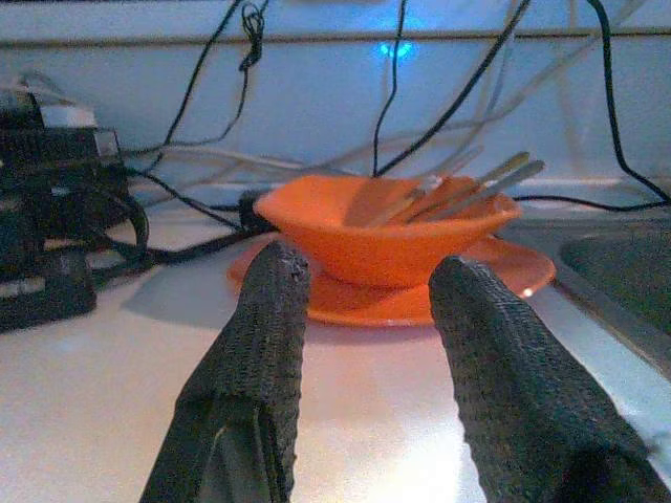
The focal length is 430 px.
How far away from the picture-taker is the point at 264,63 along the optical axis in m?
0.478

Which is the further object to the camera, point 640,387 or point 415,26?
point 415,26

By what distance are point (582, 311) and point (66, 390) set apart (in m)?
0.308

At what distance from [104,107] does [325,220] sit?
332 millimetres

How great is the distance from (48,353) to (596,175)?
23.04 inches

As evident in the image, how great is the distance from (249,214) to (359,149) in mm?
151

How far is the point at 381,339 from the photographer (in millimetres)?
245

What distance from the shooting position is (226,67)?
47.9 cm

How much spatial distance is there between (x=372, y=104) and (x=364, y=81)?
27mm

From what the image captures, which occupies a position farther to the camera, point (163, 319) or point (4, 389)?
point (163, 319)

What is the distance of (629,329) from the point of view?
0.830 ft

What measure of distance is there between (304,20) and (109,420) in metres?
0.428

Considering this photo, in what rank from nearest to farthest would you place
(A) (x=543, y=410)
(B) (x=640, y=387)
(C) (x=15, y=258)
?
1. (A) (x=543, y=410)
2. (B) (x=640, y=387)
3. (C) (x=15, y=258)

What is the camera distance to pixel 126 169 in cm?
49.5

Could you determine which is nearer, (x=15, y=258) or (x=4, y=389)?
(x=4, y=389)

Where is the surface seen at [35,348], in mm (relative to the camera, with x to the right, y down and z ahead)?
(-179, 55, 249)

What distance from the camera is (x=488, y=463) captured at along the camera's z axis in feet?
0.234

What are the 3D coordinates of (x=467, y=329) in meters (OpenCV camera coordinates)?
(0.024, 0.014, 0.081)

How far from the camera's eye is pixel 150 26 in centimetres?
45.8

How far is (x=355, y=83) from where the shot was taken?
0.482m

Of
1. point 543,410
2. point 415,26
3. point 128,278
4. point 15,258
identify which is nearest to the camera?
point 543,410

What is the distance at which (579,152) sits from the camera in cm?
51.6

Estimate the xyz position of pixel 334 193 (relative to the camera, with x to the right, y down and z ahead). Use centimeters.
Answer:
(-0.4, -5.7, 39.3)
